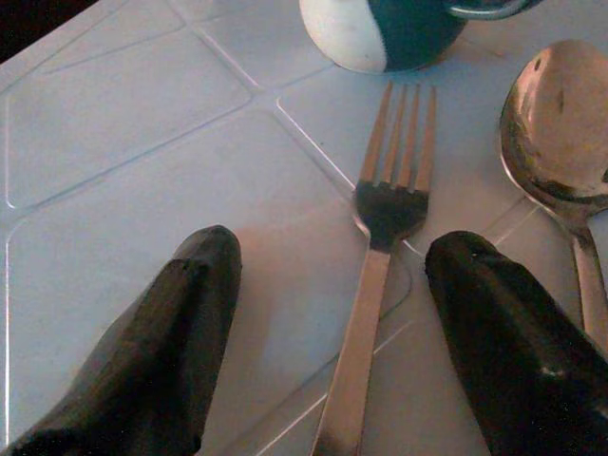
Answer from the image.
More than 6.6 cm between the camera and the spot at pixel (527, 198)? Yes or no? Yes.
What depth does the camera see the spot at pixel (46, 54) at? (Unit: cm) The spot at pixel (46, 54) sits about 18.3 cm away.
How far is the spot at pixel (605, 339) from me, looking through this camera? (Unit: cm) About 8.8 cm.
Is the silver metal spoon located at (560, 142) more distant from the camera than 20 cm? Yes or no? No.
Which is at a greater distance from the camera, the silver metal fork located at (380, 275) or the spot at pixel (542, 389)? Farther: the silver metal fork located at (380, 275)
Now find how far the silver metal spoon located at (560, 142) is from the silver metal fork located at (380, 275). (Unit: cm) Around 7.0 cm, point to point.
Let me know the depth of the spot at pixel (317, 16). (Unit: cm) Roughly 15.0 cm from the viewpoint.
